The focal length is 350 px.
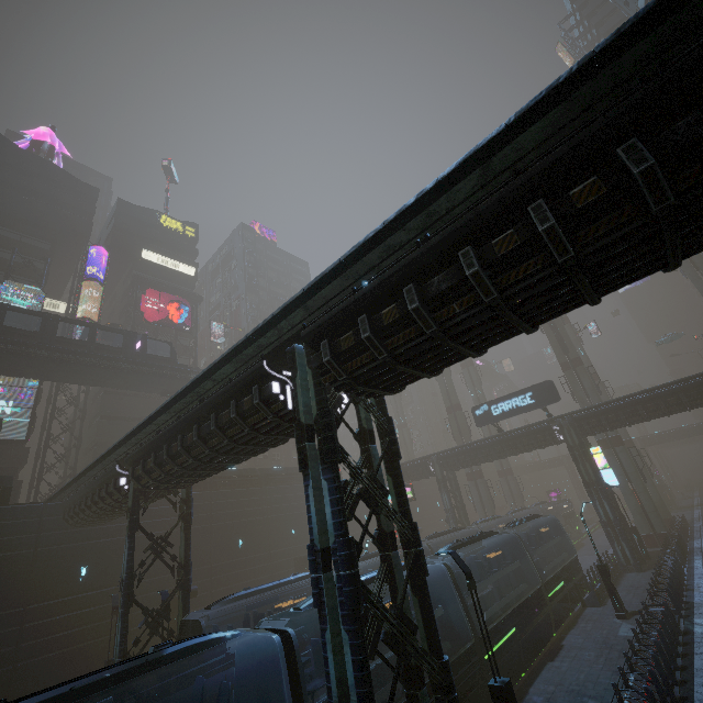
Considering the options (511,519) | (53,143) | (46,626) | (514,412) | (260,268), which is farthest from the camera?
(260,268)

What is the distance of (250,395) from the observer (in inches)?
433

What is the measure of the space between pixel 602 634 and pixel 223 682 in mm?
18959

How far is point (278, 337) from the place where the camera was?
10.2 meters

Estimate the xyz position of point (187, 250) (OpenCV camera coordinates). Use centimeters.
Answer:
(-2637, -1614, 5644)

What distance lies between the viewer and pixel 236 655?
9633mm

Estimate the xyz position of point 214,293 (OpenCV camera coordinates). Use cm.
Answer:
(-2694, -1136, 6925)

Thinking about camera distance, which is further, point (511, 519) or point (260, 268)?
point (260, 268)

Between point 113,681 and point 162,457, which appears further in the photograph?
point 162,457

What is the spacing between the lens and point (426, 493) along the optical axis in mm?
56969

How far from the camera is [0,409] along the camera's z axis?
32.5 metres

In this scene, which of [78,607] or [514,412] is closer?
[78,607]

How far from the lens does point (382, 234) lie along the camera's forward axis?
23.7 ft

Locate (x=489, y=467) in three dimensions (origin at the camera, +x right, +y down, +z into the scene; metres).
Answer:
(30.91, 25.98, 78.81)

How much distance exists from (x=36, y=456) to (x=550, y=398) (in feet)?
167

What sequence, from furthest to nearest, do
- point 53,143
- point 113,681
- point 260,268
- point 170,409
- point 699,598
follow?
point 260,268, point 53,143, point 699,598, point 170,409, point 113,681

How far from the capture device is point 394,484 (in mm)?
10195

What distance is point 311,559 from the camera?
325 inches

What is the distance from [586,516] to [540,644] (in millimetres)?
67466

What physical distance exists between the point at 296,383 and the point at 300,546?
109ft

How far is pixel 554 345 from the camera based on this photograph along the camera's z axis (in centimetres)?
4184

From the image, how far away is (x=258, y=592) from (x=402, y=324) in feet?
49.6

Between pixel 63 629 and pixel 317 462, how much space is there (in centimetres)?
2657
